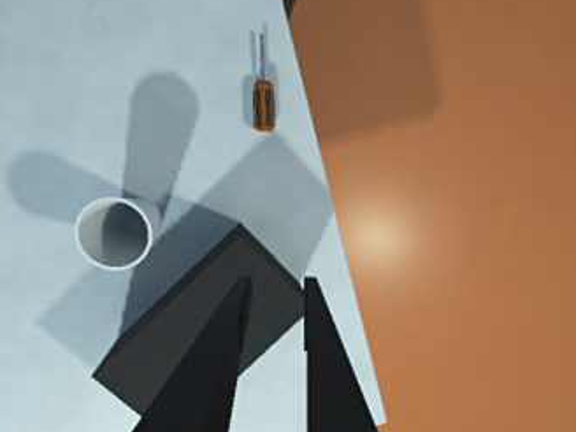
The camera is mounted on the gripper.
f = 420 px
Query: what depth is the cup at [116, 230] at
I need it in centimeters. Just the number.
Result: 47.8
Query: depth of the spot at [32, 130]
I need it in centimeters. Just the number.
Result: 48.1
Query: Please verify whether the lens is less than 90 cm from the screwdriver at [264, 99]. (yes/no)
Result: yes
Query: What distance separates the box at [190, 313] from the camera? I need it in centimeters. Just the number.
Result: 42.2
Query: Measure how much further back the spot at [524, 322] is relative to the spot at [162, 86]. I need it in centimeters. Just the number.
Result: 87.3
